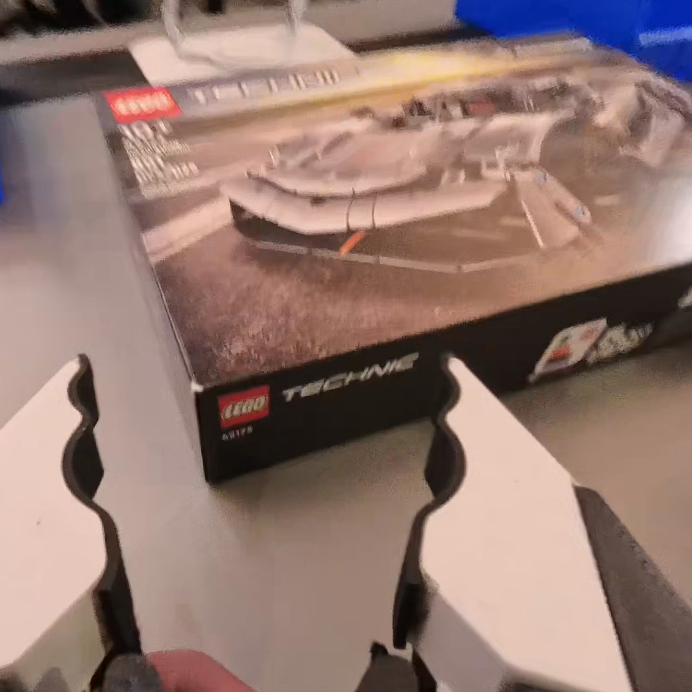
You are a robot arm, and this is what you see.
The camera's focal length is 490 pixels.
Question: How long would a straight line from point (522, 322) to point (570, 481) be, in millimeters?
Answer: 140 mm

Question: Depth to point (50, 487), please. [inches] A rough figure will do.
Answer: 3 in

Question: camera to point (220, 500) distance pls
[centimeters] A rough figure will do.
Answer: 21 cm

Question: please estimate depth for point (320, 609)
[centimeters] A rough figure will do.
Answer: 18 cm

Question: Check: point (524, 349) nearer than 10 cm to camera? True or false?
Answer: false

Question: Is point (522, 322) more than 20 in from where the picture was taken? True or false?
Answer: false

